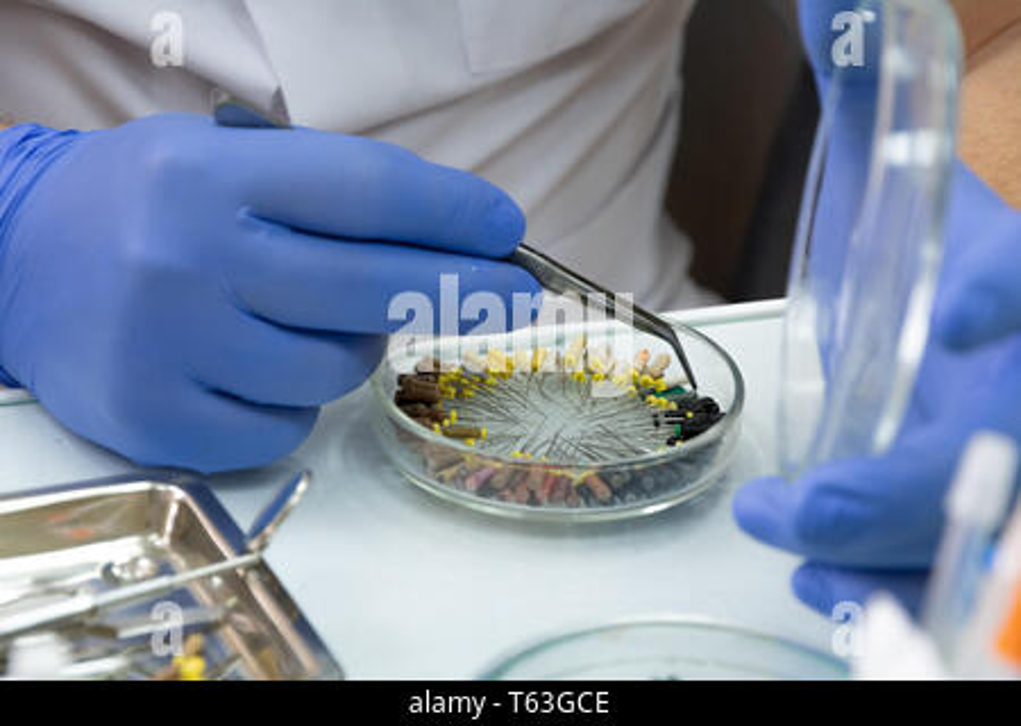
estimated depth of the spot at (511,591): 43.6 cm
the metal tweezers range from camera: 49.7 cm
depth at the clear glass petri dish located at (563,473): 44.6 cm
the spot at (123,282) distance to camera: 46.8 cm
